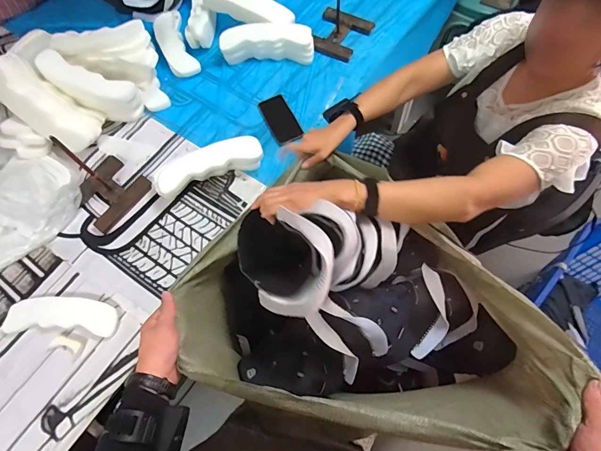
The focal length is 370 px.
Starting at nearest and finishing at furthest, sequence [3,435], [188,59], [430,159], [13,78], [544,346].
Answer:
1. [544,346]
2. [3,435]
3. [13,78]
4. [188,59]
5. [430,159]

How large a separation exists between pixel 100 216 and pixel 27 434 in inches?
19.36

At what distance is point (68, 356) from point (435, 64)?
1.063 metres

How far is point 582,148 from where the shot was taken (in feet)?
2.193

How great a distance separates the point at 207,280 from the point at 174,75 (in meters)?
0.724

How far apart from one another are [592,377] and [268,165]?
756 mm

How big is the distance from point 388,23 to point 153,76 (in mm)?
737

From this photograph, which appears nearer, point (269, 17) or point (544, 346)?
point (544, 346)

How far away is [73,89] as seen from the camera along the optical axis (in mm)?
982

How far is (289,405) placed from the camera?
0.508m

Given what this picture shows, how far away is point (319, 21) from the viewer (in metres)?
1.172

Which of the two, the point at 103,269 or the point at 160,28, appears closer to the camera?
the point at 103,269

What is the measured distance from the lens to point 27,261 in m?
0.903

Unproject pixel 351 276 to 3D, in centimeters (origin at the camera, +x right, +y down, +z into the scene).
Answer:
(8.4, 8.4, 60.8)

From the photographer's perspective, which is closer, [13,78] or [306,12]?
[13,78]

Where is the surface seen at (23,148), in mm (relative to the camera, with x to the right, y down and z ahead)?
(-700, -194, 933)

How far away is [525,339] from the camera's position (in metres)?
0.574

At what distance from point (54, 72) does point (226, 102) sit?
17.63 inches

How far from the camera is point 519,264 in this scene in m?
1.529

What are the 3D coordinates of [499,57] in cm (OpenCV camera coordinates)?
(43.9, -37.0, 81.3)

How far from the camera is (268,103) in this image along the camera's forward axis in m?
1.052

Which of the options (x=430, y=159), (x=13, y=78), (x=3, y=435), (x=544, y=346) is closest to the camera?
(x=544, y=346)

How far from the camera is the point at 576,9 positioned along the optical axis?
23.19 inches
